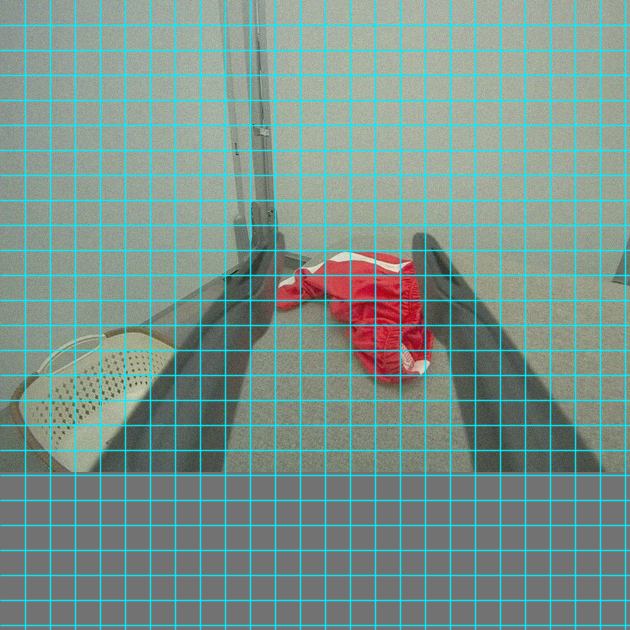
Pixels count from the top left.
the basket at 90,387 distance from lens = 632 mm
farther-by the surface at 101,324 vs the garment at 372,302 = 363 mm
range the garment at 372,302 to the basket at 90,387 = 611 mm
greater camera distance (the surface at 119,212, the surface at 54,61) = The surface at 119,212
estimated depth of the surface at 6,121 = 491 mm
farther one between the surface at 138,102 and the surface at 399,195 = The surface at 399,195
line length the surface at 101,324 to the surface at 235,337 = 774 mm
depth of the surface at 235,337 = 73 mm
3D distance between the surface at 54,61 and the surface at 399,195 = 754 mm
